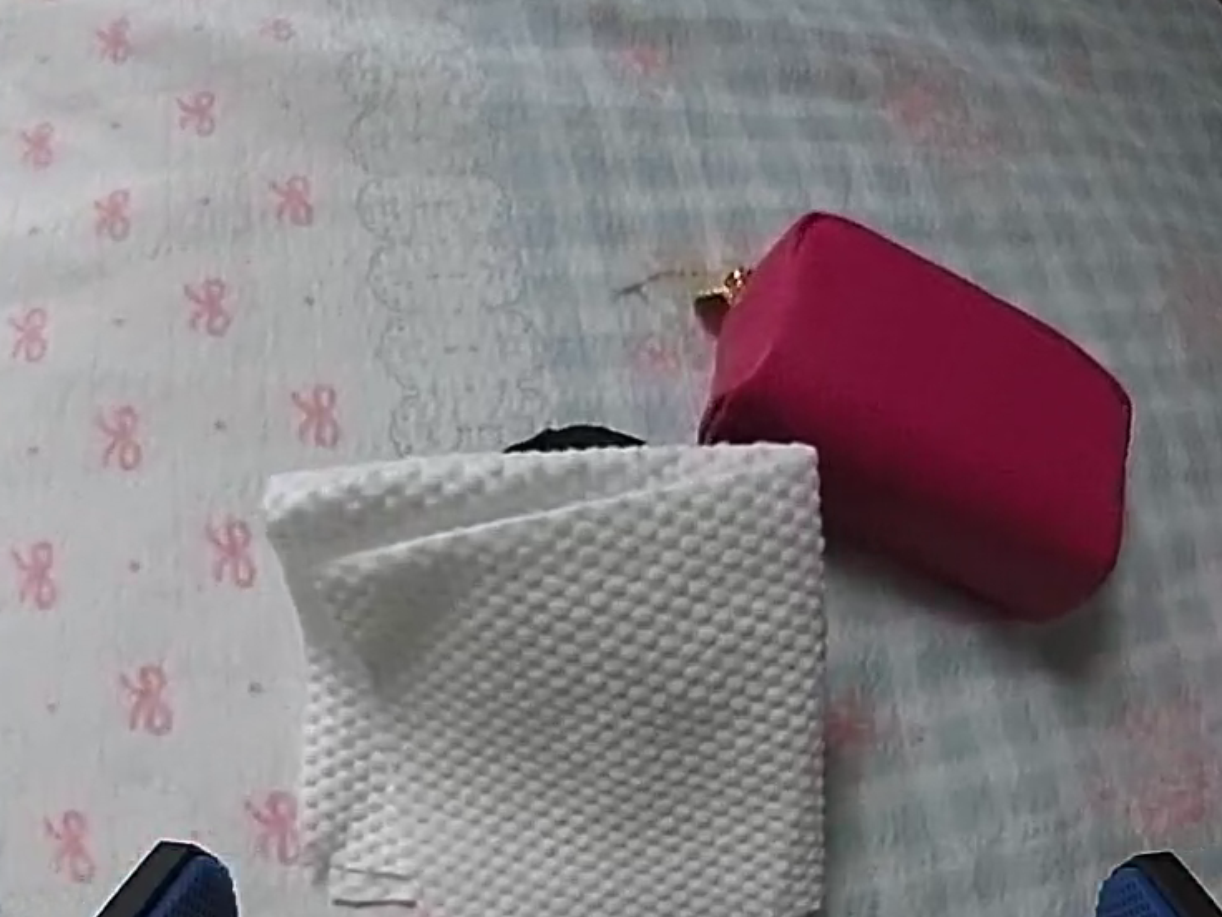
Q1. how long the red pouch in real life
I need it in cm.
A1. 10.5

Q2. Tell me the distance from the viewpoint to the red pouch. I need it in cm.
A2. 21.9

